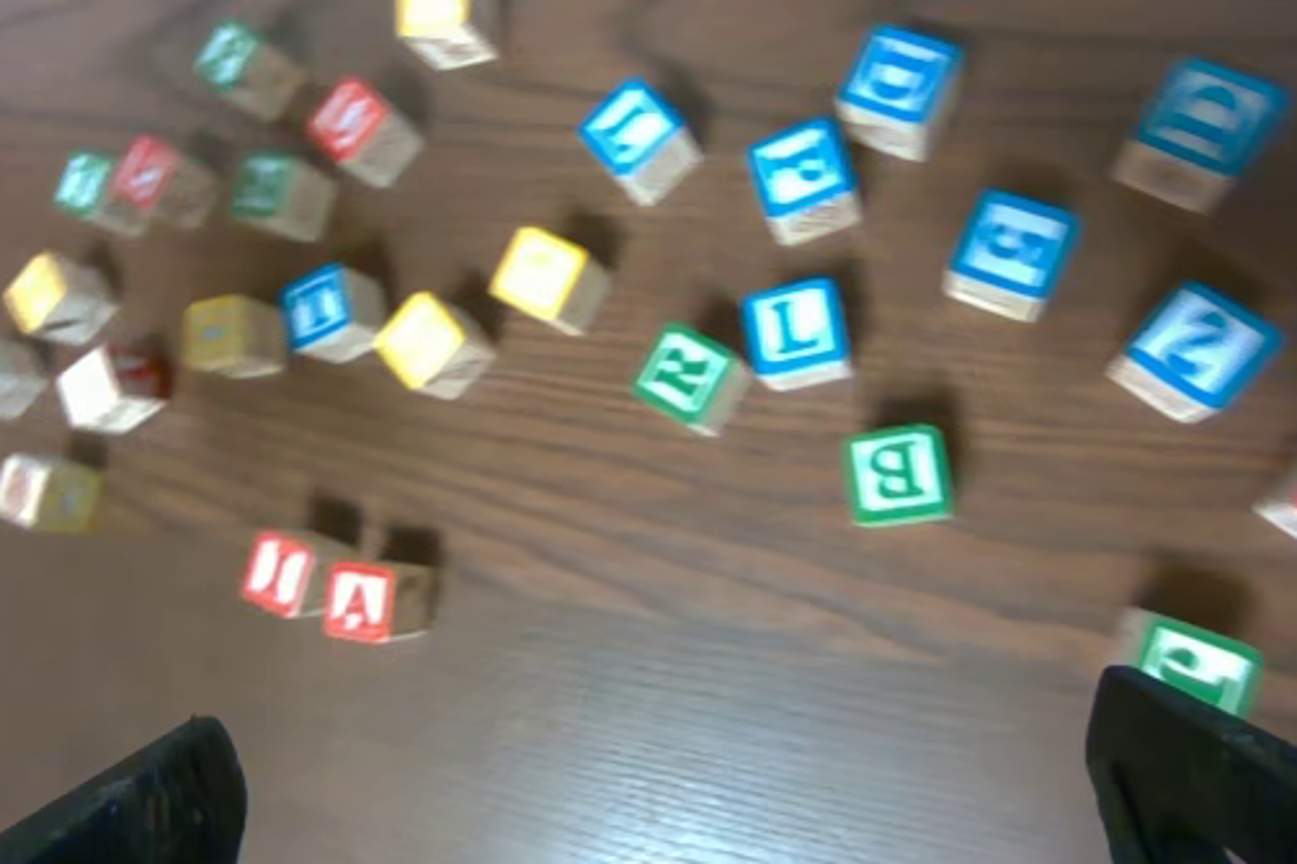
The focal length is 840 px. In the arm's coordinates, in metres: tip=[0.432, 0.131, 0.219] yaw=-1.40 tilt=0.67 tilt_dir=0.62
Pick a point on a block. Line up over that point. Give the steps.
Block: at (1202, 346)
Spot straight below the gripper: (836, 650)
Error right in the picture ~ 0.114 m
Error up in the picture ~ 0.093 m
Picture right, in the arm's axes = (cos(yaw), sin(yaw)) = (cos(-1.40), sin(-1.40)) = (0.170, -0.985)
Picture up, in the arm's axes = (-sin(yaw), cos(yaw)) = (0.985, 0.170)
Move = error right * picture right + error up * picture up = 0.114 * (0.170, -0.985) + 0.093 * (0.985, 0.170) = (0.111, -0.096) m
New position = tip + move = (0.432, 0.131) + (0.111, -0.096) = (0.543, 0.035) m
Distance to move = sqrt(0.111**2 + (-0.096)**2) = 0.147 m
Lined up before moving (within 0.02 m)? 0.147 >= 0.02, so no
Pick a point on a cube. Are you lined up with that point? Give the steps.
Cube: at (1019, 235)
Spot straight below the gripper: (836, 650)
Error right in the picture ~ 0.067 m
Error up in the picture ~ 0.135 m
Picture right, in the arm's axes = (cos(yaw), sin(yaw)) = (cos(-1.40), sin(-1.40)) = (0.170, -0.985)
Picture up, in the arm's axes = (-sin(yaw), cos(yaw)) = (0.985, 0.170)
Move = error right * picture right + error up * picture up = 0.067 * (0.170, -0.985) + 0.135 * (0.985, 0.170) = (0.144, -0.043) m
New position = tip + move = (0.432, 0.131) + (0.144, -0.043) = (0.576, 0.088) m
Distance to move = sqrt(0.144**2 + (-0.043)**2) = 0.150 m
Lined up (within 0.02 m)? 0.150 >= 0.02, so no
